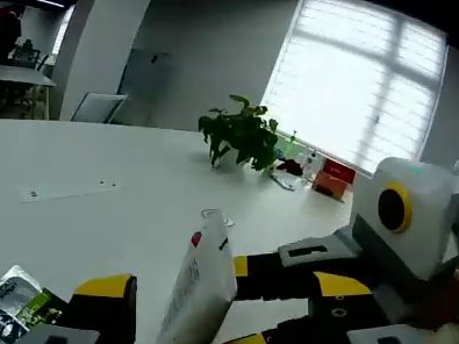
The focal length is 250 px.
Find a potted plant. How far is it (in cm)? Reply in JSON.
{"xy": [245, 134], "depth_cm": 100.7}
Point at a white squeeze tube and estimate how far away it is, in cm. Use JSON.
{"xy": [203, 291], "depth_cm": 9.9}
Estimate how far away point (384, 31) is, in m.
1.923
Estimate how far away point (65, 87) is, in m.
2.223
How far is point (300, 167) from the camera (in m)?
1.589
